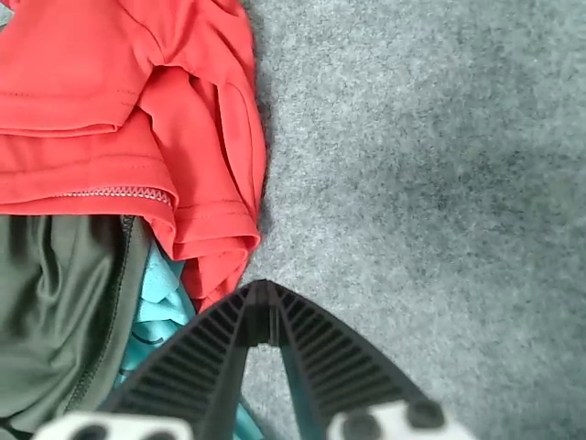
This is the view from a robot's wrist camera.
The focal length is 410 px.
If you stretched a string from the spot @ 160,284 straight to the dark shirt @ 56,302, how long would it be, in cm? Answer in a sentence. It comes to 5.5 cm.
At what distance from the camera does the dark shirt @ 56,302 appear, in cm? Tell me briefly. Somewhere near 20.6 cm.
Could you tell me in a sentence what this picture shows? A black two-fingered gripper is held over a pile of colourful fabric items lying on a speckled grey surface.
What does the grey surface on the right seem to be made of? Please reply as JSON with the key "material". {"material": "felt-like fabric"}
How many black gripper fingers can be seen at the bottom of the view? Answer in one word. Two
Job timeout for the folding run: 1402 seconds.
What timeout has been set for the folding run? The timeout is set to 1402 seconds.
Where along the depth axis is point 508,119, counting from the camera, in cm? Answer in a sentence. I'd say 19.8 cm.
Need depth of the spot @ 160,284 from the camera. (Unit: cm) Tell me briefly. Around 19.9 cm.
